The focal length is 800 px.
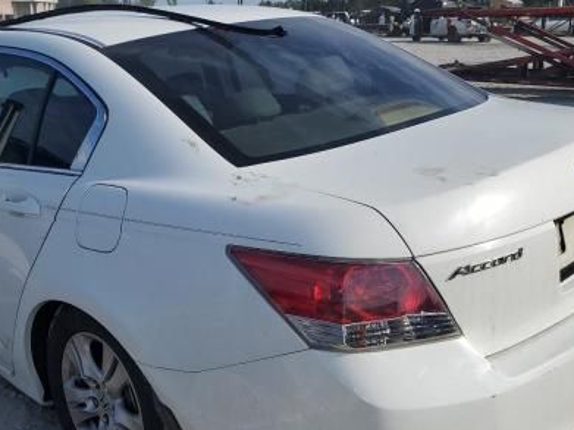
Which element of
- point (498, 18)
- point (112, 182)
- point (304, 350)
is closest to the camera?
point (304, 350)

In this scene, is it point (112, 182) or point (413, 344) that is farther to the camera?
point (112, 182)

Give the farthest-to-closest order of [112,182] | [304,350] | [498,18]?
1. [498,18]
2. [112,182]
3. [304,350]

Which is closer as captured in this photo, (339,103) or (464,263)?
(464,263)

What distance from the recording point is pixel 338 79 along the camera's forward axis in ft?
10.1

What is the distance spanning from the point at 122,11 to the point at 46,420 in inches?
72.8

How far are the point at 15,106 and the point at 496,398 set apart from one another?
2204 millimetres

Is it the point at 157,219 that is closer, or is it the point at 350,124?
the point at 157,219

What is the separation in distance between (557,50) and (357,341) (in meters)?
14.6

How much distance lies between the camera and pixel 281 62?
122 inches

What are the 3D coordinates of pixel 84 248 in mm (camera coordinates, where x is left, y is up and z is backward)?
(653, -108, -2548)

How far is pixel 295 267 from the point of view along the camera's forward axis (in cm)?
206

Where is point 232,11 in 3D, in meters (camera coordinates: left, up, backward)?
(0.25, 0.93, -3.70)

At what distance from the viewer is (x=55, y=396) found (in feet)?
9.75

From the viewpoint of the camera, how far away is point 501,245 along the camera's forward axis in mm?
2172

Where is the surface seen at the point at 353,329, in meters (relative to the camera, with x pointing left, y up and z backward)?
(-0.17, -0.29, -2.02)

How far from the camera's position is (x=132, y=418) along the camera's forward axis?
263cm

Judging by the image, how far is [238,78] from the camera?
292cm

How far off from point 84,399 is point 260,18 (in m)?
1.80

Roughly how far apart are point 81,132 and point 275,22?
1124mm

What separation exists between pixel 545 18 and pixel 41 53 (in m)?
14.8

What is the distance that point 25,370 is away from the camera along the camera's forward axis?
3.04m

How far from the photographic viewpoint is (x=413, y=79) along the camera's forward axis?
3314 mm
